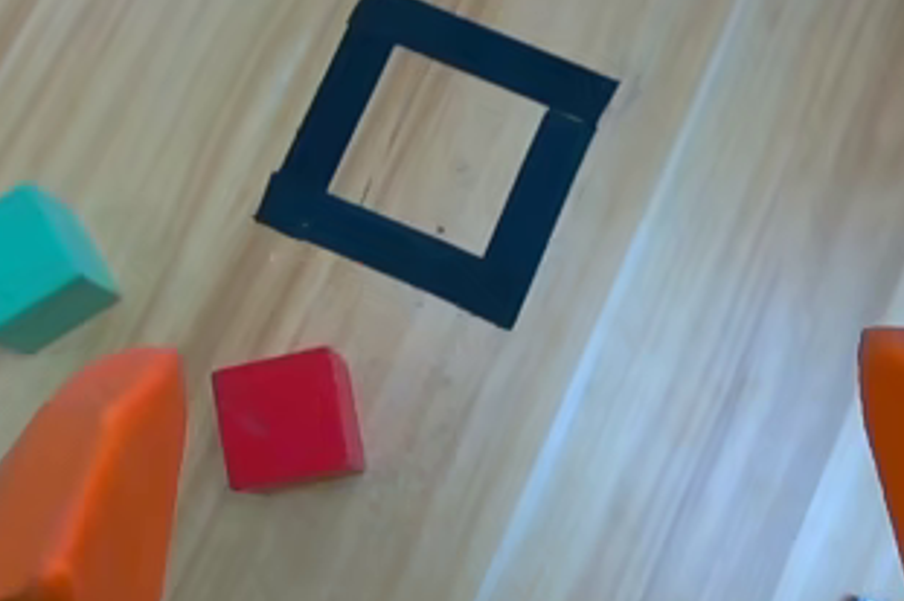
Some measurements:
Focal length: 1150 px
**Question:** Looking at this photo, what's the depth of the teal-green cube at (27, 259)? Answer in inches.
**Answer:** 15.0 inches

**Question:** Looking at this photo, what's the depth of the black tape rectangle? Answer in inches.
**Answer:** 16.6 inches

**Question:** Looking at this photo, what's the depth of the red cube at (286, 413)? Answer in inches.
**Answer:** 14.5 inches

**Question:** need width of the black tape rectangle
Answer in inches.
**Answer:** 4.0 inches

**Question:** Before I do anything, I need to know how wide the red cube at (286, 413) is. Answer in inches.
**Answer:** 1.8 inches

